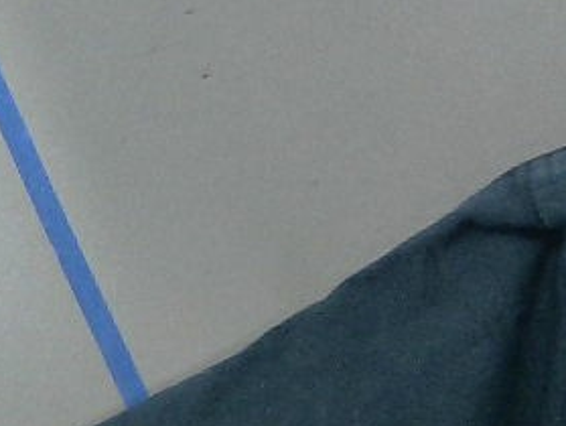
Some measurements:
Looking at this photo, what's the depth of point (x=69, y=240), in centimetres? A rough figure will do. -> Maybe 32 centimetres.
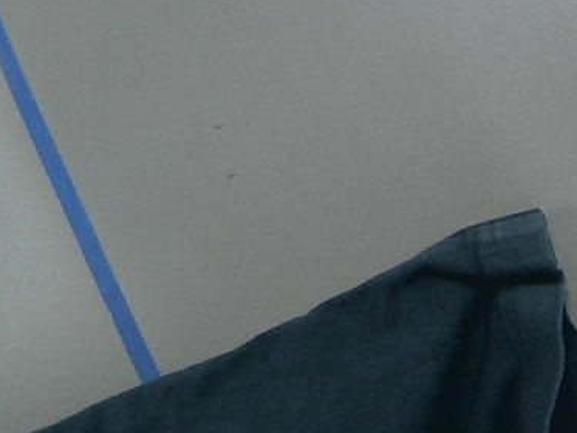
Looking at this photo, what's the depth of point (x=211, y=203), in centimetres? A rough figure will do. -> Maybe 30 centimetres.
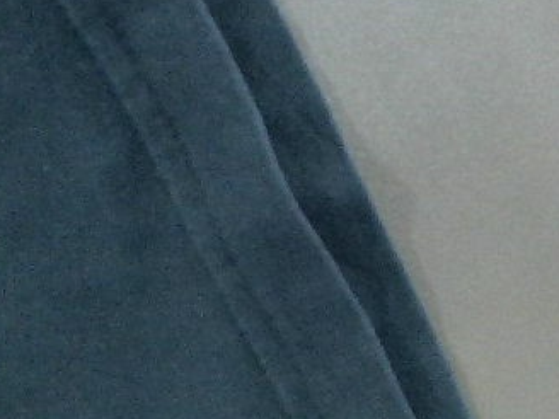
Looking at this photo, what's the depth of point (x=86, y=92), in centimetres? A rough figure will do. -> Maybe 14 centimetres.
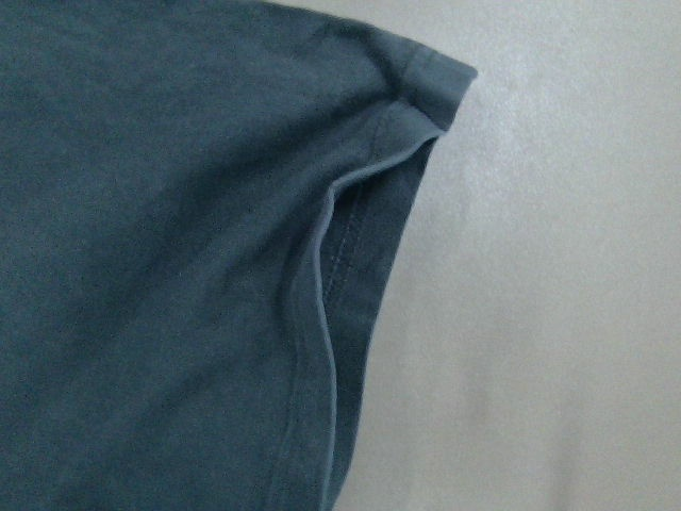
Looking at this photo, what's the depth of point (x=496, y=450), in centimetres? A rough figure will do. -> Maybe 19 centimetres.
